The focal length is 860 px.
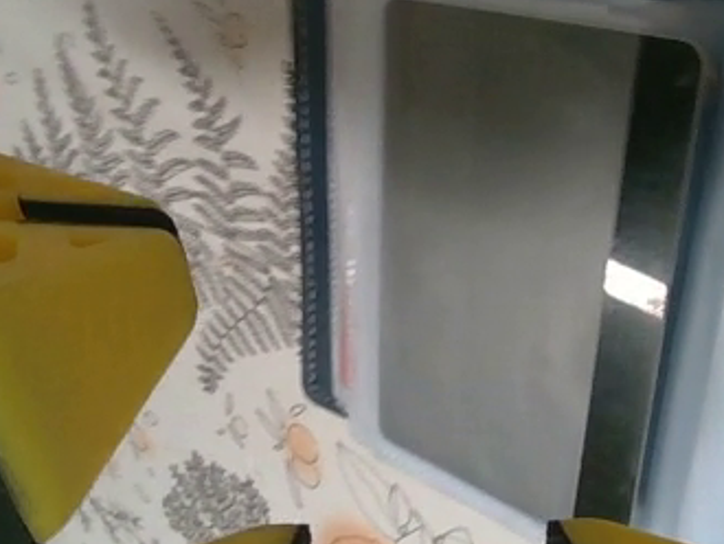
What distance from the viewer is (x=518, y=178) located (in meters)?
0.13

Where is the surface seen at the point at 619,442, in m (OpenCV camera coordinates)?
(0.042, 0.028, 0.138)

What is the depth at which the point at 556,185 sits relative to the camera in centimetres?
13.0

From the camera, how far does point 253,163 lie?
19.4 cm

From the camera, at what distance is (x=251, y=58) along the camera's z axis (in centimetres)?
18.3

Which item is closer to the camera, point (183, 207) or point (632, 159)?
point (632, 159)

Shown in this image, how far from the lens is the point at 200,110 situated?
7.90 inches

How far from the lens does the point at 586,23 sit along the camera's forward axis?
0.387 ft

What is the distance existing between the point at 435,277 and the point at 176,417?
0.12m

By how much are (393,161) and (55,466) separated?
78 mm

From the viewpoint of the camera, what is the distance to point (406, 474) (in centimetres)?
19.2

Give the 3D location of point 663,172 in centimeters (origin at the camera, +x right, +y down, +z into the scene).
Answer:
(4.2, -1.4, 11.6)

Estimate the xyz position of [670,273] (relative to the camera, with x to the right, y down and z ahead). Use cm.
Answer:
(4.5, 0.0, 12.1)

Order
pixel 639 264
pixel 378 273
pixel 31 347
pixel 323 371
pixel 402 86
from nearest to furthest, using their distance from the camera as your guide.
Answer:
pixel 31 347 < pixel 639 264 < pixel 402 86 < pixel 378 273 < pixel 323 371

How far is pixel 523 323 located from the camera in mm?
144

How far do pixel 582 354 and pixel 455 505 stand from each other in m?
0.06

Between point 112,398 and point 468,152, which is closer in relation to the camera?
point 112,398

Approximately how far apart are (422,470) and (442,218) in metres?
0.06

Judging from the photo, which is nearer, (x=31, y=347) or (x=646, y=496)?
(x=31, y=347)

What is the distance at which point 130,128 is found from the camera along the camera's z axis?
0.730 ft

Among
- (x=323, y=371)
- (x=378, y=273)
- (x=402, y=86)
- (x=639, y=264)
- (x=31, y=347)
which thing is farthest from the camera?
(x=323, y=371)

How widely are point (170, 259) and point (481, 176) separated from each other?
2.03 inches

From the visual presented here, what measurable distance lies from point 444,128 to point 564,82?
1.04 inches
